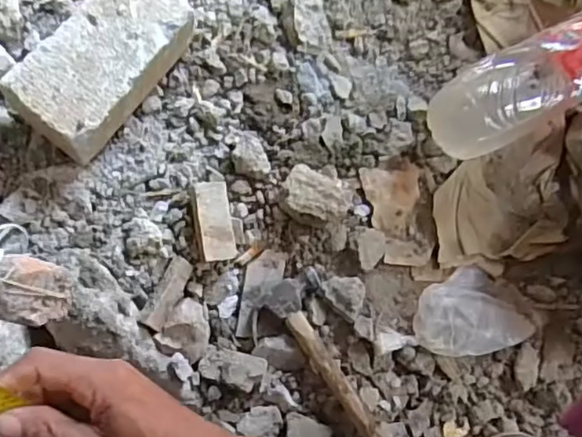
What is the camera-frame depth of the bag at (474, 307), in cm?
66.8
